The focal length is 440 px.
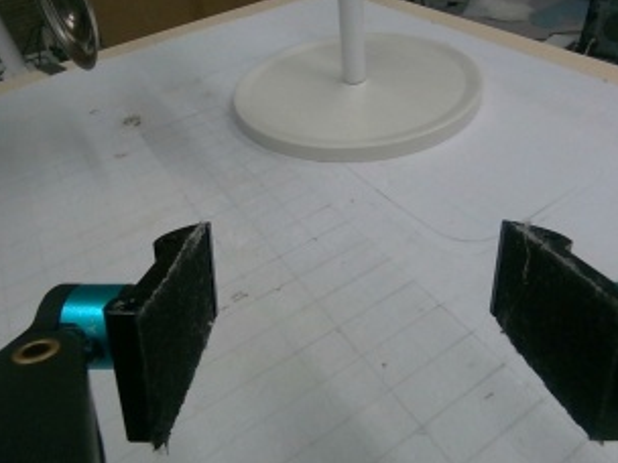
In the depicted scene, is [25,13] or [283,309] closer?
[283,309]

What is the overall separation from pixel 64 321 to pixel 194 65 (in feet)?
1.456

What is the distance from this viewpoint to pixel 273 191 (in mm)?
295

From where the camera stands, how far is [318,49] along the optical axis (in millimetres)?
435

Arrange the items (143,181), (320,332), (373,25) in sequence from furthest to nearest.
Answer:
(373,25)
(143,181)
(320,332)

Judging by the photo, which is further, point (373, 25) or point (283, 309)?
point (373, 25)

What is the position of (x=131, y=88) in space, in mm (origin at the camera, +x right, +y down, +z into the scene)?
(-179, -144, 444)

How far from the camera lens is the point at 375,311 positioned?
0.218m

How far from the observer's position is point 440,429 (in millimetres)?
174

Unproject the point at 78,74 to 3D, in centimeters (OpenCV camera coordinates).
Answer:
(-25.6, -17.5, 48.8)

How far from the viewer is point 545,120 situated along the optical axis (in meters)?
0.322

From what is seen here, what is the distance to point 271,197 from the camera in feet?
0.953

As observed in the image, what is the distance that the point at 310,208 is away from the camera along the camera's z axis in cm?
27.9

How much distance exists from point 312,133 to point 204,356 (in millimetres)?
182

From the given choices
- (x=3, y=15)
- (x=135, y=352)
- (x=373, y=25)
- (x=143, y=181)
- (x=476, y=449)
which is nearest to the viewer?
(x=135, y=352)

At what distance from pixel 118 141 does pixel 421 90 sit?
0.251 meters

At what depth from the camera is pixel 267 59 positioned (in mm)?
430

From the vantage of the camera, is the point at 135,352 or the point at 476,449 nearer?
the point at 135,352

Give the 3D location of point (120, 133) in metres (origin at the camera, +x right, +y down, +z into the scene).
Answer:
(-0.160, -0.084, 0.377)

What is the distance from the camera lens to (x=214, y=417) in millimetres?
187

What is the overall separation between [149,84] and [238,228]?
25.5cm

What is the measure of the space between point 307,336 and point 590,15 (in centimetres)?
162.6

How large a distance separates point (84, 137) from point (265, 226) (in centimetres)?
21.4
